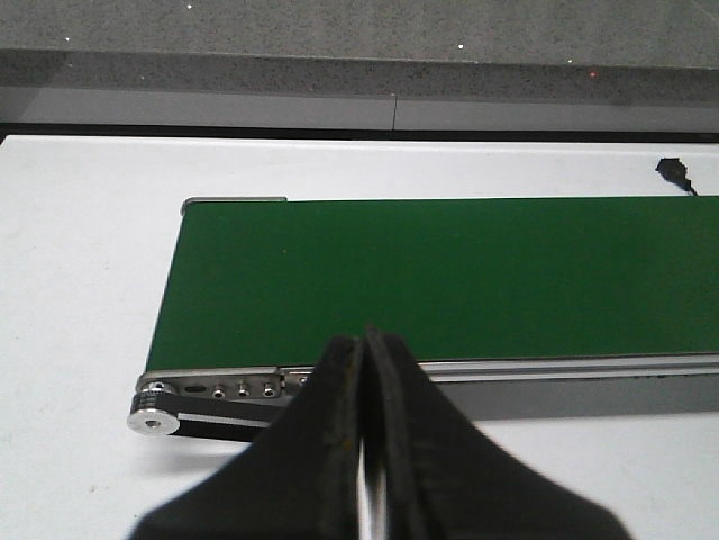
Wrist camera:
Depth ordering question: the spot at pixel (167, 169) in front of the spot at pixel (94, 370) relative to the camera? No.
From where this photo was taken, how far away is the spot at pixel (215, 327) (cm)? About 34.3cm.
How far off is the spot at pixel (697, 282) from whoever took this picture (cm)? About 38.8cm.
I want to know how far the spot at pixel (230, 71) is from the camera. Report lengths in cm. About 55.3cm.
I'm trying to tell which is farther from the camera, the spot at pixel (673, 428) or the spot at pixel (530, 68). The spot at pixel (530, 68).
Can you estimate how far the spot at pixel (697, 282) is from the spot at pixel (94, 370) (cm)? About 42.7cm.
